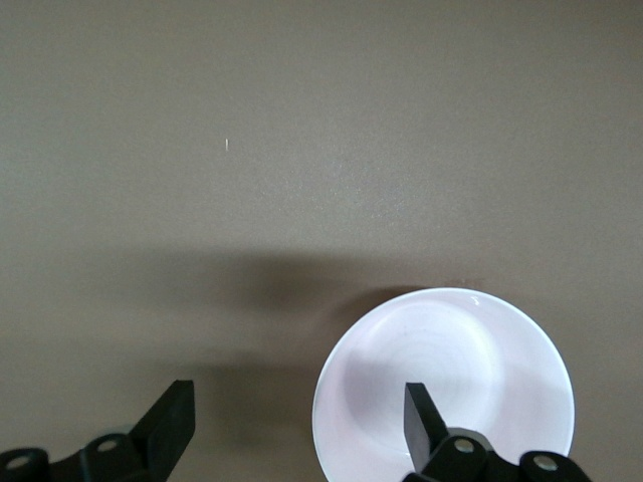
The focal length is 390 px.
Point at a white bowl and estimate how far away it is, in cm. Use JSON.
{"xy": [492, 372], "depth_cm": 21.5}
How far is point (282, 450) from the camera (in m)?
0.218
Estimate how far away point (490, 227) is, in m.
0.216
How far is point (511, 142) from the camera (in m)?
0.214
